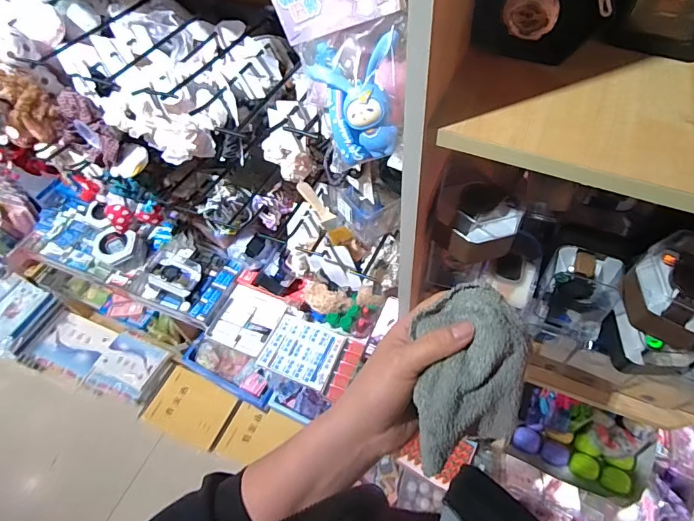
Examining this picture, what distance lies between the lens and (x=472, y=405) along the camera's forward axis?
0.304 metres

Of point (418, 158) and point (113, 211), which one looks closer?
point (418, 158)

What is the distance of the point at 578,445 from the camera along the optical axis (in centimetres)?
80.8

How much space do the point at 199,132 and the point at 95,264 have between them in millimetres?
662

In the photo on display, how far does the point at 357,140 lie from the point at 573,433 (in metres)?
0.734

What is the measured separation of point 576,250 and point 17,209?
1.309 m

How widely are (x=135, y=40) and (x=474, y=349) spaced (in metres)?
0.649

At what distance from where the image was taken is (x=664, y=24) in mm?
332

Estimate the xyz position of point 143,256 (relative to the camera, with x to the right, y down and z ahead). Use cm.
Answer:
(-48.3, -1.3, 110.8)

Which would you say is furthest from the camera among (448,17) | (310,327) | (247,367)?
(247,367)

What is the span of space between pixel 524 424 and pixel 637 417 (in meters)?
0.299

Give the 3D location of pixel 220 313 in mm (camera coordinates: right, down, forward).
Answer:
(-280, 116, 1036)

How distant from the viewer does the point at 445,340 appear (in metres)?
0.300

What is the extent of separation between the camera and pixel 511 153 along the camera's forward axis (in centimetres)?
30.2

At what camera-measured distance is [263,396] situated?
3.795 feet

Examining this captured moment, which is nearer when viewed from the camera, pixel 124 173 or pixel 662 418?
pixel 662 418

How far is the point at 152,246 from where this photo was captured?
111.8 cm

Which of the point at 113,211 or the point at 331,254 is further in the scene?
the point at 113,211

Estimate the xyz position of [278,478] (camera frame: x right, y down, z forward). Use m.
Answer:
(-0.048, 0.157, 0.338)

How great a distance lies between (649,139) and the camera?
0.969 ft

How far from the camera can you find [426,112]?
304mm

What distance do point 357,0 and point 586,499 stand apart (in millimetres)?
1331

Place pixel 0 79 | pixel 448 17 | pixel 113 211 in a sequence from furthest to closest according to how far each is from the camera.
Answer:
1. pixel 113 211
2. pixel 0 79
3. pixel 448 17
